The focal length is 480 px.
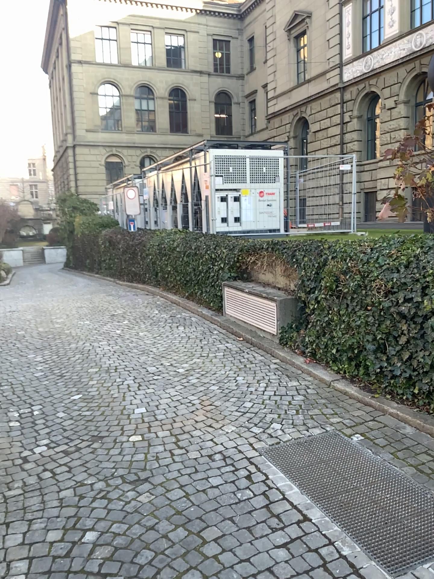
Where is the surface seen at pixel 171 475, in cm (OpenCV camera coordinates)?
(-28, 122, 305)

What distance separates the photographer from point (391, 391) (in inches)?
155

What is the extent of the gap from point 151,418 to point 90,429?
0.49 metres

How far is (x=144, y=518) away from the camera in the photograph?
8.65 ft

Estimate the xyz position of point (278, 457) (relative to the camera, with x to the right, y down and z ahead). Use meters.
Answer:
(0.41, 1.16, 3.21)

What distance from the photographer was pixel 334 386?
14.4 ft

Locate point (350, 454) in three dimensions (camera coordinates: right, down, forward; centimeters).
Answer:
(89, 113, 318)

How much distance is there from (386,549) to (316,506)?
44 centimetres

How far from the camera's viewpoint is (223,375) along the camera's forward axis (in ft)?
16.0

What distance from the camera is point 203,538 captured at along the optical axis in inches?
96.5

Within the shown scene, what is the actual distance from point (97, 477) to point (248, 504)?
1.00 m

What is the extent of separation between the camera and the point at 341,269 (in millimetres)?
4551

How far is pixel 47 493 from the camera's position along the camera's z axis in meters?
2.91

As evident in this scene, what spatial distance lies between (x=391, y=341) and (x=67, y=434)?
268 cm

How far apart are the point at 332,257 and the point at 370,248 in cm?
49

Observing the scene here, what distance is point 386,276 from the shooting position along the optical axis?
4043 millimetres

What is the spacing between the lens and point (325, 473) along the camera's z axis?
2.99m
